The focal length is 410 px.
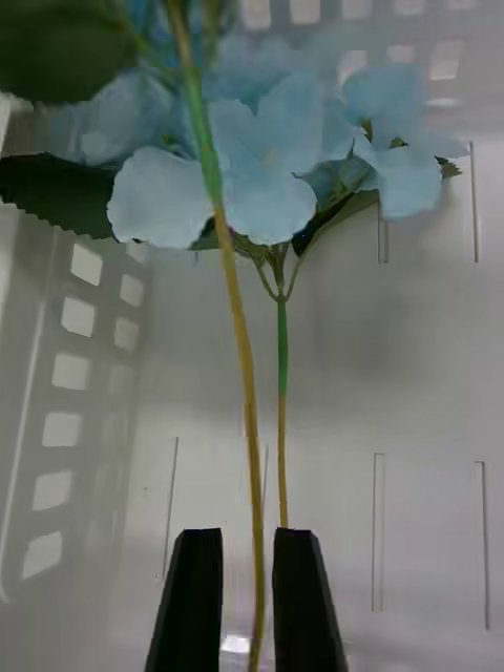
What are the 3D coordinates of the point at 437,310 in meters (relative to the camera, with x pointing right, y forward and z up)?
(0.101, 0.222, 0.014)

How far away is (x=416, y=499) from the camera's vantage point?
20.4 centimetres

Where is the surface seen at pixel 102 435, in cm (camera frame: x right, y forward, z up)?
(-7.6, 21.2, -5.1)

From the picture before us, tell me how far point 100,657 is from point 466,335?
0.24 meters

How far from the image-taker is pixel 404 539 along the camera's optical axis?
0.660ft

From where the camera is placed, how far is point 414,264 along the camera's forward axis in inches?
9.02

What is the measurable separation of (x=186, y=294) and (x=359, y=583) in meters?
0.18

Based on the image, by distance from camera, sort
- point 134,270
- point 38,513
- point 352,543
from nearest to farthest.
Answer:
point 38,513, point 352,543, point 134,270

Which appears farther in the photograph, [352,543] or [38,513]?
[352,543]

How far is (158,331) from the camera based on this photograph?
24.3 centimetres

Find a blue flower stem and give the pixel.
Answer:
(253, 495)

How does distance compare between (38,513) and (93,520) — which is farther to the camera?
(93,520)

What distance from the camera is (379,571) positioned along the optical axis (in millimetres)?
200

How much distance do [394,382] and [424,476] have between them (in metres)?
0.05

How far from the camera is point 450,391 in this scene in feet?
0.69

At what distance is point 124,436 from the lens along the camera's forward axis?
224mm

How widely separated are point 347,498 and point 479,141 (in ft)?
0.71

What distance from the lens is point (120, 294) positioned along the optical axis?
229mm
